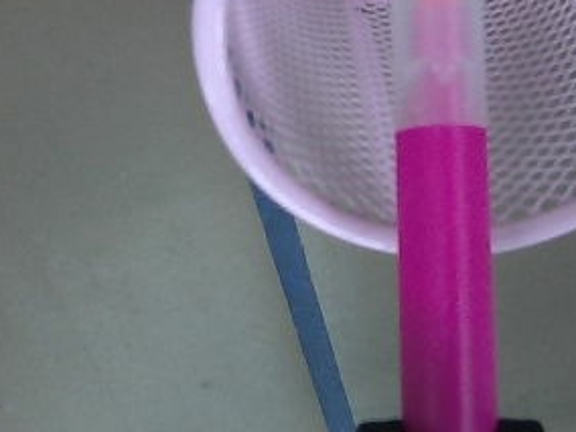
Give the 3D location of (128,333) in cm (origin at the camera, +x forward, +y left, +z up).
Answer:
(31.6, 5.1, -3.8)

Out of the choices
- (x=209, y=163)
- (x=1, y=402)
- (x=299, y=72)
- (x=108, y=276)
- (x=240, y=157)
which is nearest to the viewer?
(x=240, y=157)

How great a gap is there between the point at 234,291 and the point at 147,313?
2.9 centimetres

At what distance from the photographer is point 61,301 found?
305 millimetres

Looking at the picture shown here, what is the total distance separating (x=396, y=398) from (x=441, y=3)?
0.714 feet

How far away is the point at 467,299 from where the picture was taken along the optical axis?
0.15m

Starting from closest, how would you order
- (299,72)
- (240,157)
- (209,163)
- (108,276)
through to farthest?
(240,157) → (299,72) → (209,163) → (108,276)

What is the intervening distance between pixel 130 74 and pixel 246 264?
76mm

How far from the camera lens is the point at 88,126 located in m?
0.26

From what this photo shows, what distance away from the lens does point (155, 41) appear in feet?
0.81

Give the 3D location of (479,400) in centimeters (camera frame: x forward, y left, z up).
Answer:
(14.6, -3.0, -2.9)

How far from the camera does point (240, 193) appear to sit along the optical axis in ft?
0.93

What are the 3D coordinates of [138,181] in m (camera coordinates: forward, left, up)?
(0.277, 0.043, 0.010)

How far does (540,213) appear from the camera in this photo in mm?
169

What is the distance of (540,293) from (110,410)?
6.03 inches

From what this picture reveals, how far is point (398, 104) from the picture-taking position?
0.511 feet

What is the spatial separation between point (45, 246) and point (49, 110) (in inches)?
1.91

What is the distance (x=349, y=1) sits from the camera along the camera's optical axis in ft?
0.77

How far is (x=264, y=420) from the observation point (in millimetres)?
348

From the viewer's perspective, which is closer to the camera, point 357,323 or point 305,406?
point 357,323

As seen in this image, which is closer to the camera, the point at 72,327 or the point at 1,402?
the point at 72,327

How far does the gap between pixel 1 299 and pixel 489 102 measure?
17.5 cm

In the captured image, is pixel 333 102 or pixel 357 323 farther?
pixel 357 323
